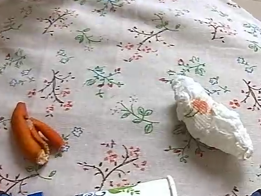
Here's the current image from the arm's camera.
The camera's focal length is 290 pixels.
How wide should I open the fingers to get around the crumpled tissue near (210, 121)?
a) 17 millimeters
b) 37 millimeters
c) 12 millimeters
d) 25 millimeters

b)

What is the longest dimension of the crumpled tissue near (210, 121)?
a) 80 millimeters
b) 147 millimeters
c) 272 millimeters

a)

